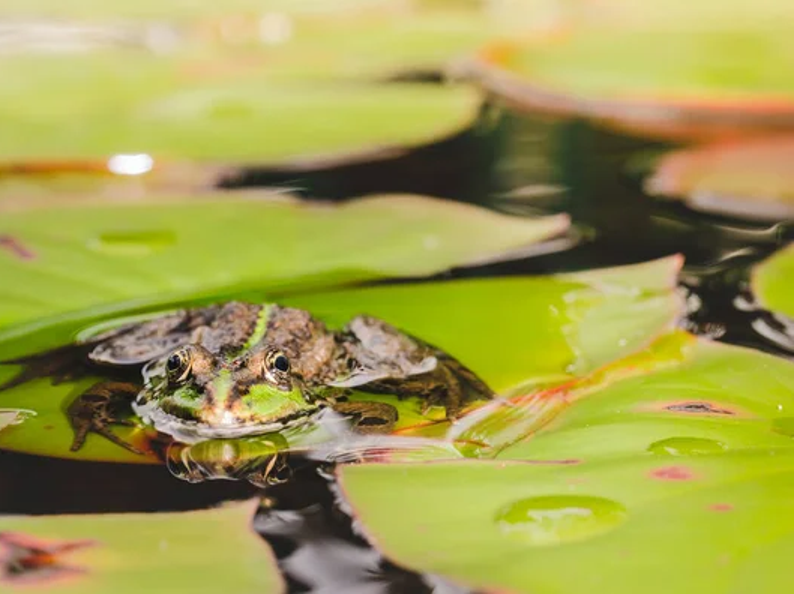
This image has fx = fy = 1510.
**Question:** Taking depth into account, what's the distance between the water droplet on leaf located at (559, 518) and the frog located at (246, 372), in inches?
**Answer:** about 2.7 inches

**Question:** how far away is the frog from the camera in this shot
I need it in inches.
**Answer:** about 10.1 inches

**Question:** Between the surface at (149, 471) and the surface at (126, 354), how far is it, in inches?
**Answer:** about 1.6 inches

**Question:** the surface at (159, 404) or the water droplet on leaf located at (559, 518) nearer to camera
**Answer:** the water droplet on leaf located at (559, 518)

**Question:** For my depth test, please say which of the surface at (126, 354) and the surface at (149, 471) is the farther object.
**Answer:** the surface at (126, 354)

